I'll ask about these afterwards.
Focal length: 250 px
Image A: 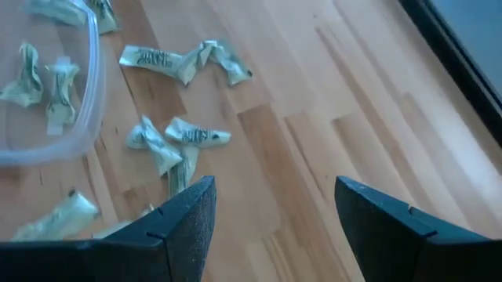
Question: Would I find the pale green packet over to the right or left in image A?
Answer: left

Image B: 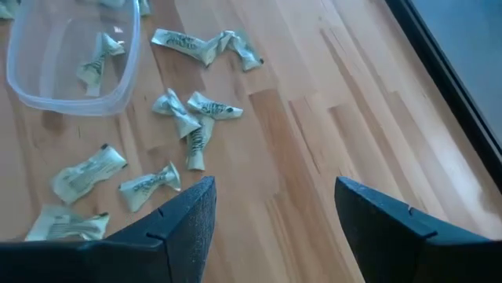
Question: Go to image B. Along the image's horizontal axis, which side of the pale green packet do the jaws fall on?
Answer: right

